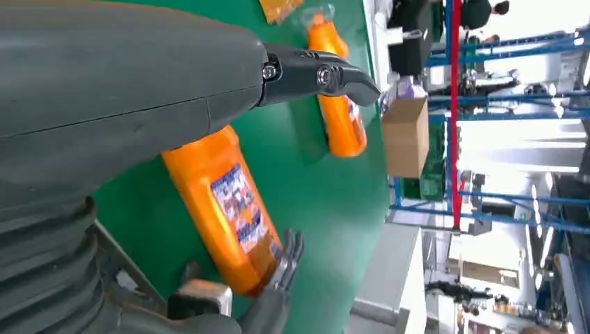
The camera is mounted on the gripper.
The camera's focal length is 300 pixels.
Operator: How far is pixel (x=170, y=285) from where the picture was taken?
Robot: 31.8 centimeters.
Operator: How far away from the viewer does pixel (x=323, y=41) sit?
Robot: 49.2 centimeters.
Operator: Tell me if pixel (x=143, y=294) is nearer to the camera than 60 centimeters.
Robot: Yes.
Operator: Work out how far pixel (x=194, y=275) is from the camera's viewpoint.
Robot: 33.3 centimeters.
